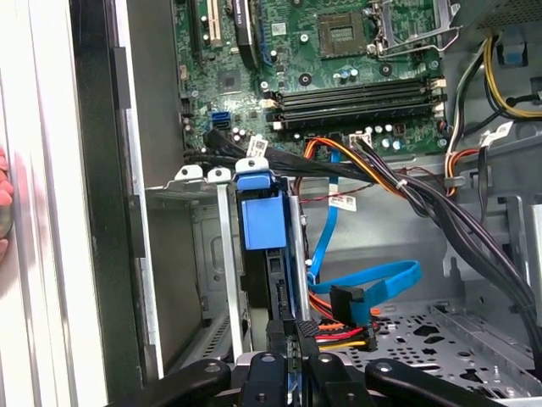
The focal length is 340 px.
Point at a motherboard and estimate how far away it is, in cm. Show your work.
Location: (286, 72)
Endpoints: (179, 78), (442, 78)
Span in the image = 442 - 179 = 263 px
Actual span ≈ 24.1 cm
Depth = focal length × actual span / span in the image = 340 × 24.1 / 263 = 31.2 cm
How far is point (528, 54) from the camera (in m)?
0.312
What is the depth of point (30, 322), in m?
0.354
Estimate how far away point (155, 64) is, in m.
0.257
